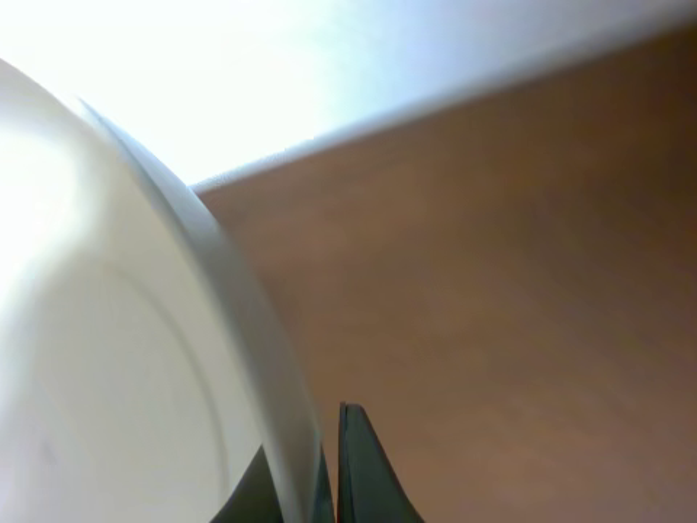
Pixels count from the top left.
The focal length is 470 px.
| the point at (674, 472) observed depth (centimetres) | 30 |
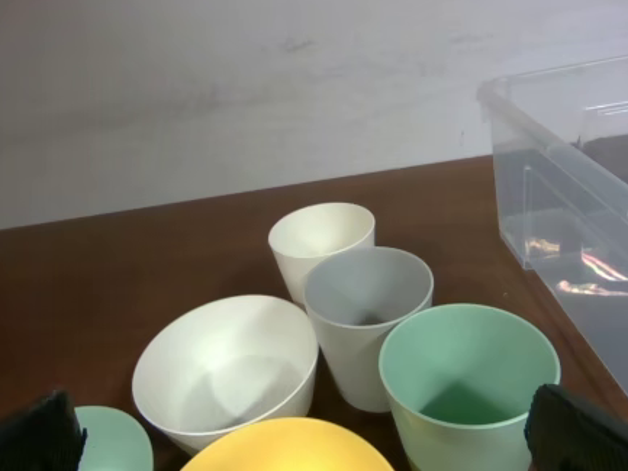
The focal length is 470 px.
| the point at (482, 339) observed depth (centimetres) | 25 |
